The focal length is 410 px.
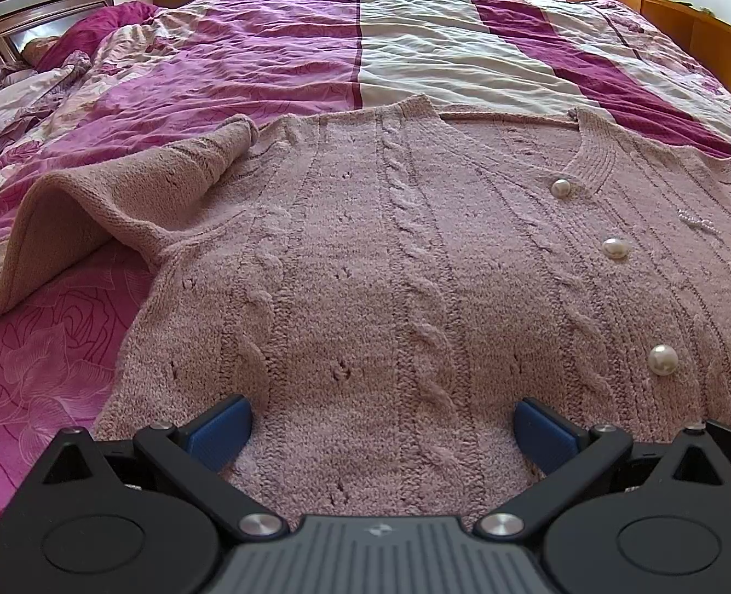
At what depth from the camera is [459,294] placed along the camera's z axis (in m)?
0.170

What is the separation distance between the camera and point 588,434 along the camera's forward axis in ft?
0.287

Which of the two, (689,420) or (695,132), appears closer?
(689,420)

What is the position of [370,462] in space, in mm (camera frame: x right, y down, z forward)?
(1, 55, 129)

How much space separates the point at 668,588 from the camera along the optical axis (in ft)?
0.111

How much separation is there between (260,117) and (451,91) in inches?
8.14

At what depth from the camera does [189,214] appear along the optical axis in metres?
0.224

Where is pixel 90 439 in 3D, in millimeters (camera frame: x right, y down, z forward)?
(-64, 32, 75)

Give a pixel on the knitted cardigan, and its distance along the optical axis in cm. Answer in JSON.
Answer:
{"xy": [383, 270], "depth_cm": 18.3}

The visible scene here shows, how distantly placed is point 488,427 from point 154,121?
438 millimetres

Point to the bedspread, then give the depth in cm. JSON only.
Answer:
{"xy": [427, 56], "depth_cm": 52.3}

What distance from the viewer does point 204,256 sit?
19.4cm

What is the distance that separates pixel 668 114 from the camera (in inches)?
15.36

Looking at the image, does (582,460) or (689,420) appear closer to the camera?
(582,460)

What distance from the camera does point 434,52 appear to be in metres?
0.551

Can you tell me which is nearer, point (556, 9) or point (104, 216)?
point (104, 216)

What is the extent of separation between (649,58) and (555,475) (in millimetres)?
1105

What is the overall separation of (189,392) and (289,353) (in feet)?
0.142

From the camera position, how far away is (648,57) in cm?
70.3
